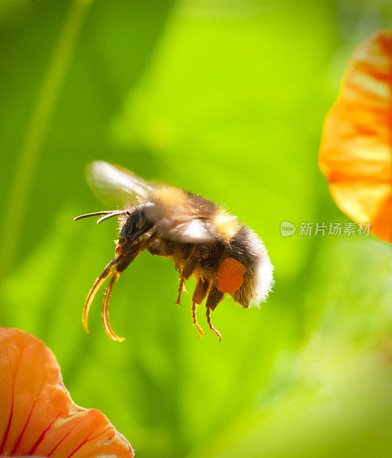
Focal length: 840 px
Please report the distance between the lens and the flying bumblebee located at 179,241. Answer: 7.2 cm.
